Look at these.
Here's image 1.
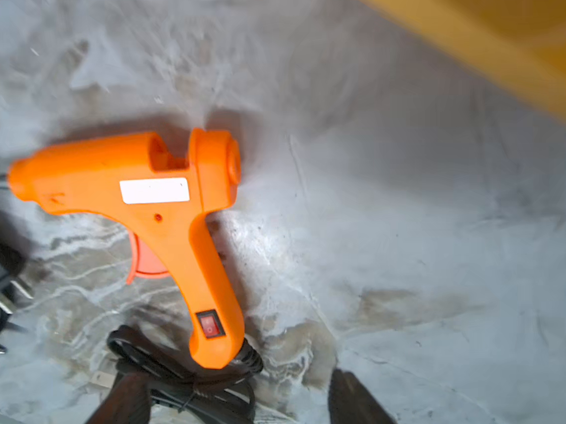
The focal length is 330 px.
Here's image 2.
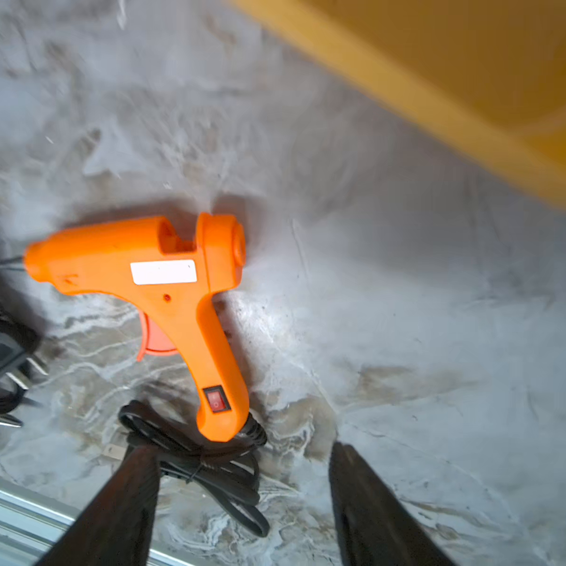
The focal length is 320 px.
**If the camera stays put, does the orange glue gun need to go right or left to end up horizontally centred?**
right

